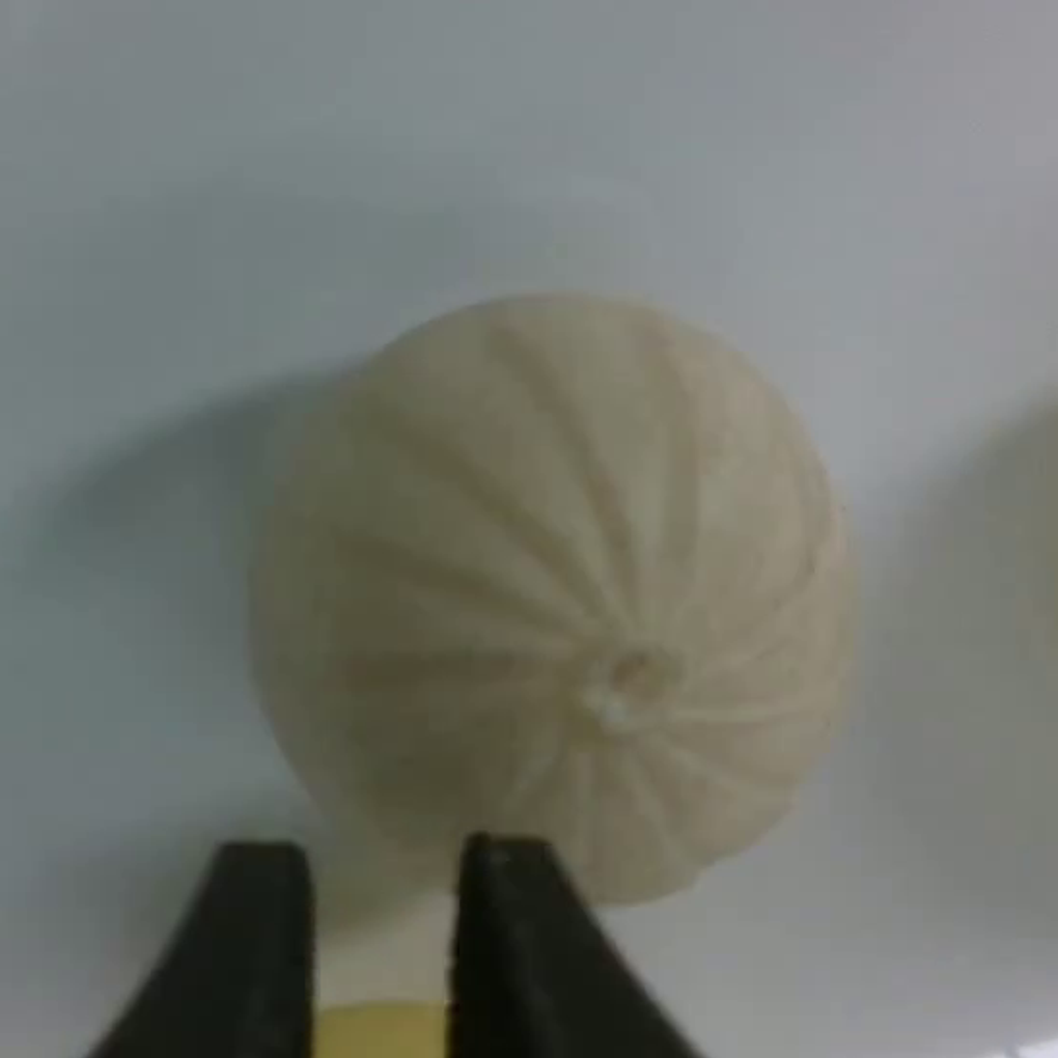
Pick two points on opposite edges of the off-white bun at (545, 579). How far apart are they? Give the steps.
Real span ≈ 5.0 cm
Edge pixels: (272, 489), (844, 678)
Apparent span = sqrt((844 - 272)^2 + (678 - 489)^2) = 602 px
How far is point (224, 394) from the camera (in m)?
0.164
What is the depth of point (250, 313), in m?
0.163
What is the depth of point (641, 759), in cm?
13.1
